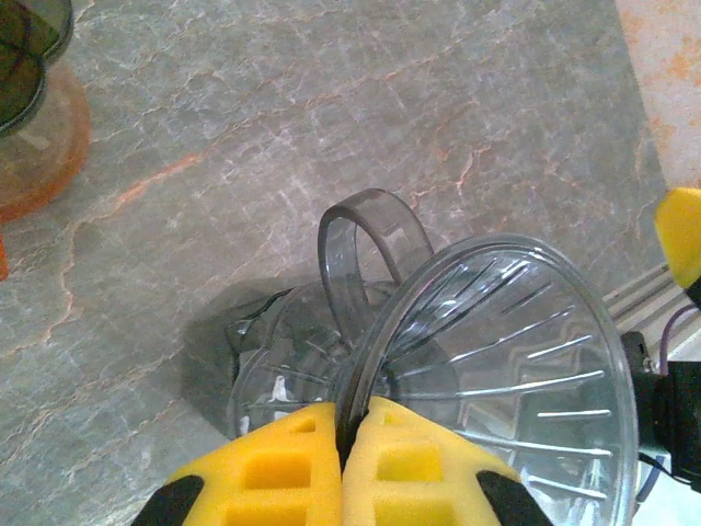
Query: Is distance camera to the dripper at pixel (515,363) smaller than 30 cm? Yes or no?
Result: yes
Query: Could you estimate how far point (379,104) is from the camera in centimeters? Round it.
Result: 31 cm
Query: I want to know how far point (538,230) is from the camera. I need it in centimeters. Round it.
Result: 39 cm
Query: Is point (216,320) less than 40 cm away from where the picture was taken? Yes or no?
Result: yes
Query: I need the actual distance from point (583,89) to the dripper at pixel (515,363), not the on-screen one. I need it in centimeters. Round it.
Result: 43 cm
Query: So how far is point (322,132) from point (538,230) in centimeters? Round it.
Result: 22 cm
Query: Along the camera's optical axis, how much farther is point (461,161) than point (93,133) in centimeters? Round it.
Result: 13 cm
